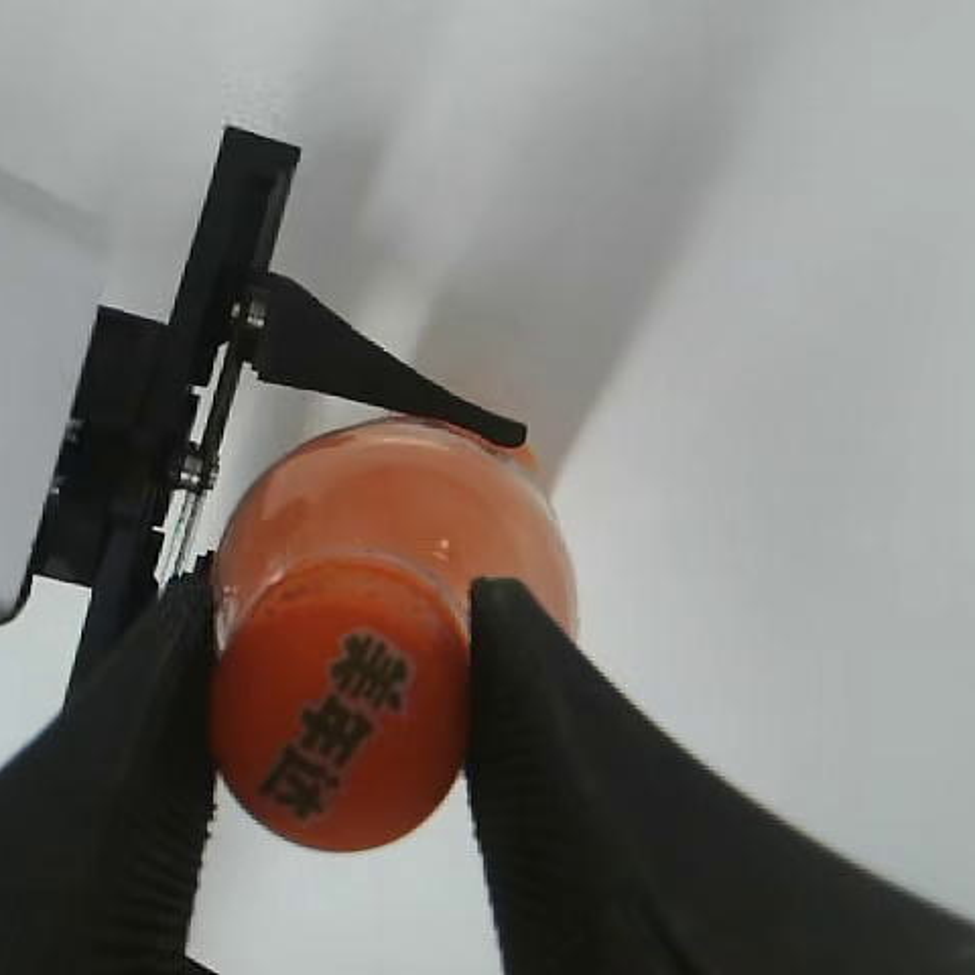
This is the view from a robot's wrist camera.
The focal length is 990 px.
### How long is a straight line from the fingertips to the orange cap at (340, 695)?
1.7cm

